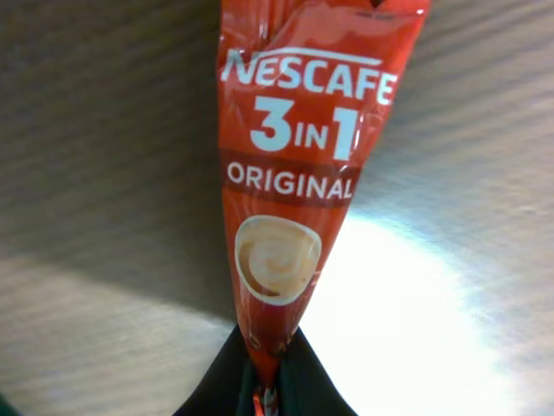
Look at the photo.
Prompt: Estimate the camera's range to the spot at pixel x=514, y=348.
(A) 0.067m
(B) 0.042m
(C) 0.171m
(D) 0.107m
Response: D

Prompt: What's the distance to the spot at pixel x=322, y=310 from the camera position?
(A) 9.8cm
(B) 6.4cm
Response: A

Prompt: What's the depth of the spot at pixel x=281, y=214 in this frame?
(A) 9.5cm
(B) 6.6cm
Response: B

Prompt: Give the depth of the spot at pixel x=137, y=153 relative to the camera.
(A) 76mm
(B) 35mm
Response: A

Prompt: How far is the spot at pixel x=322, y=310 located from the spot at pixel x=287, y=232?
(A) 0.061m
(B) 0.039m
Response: B

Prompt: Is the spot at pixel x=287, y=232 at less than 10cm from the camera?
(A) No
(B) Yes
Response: B

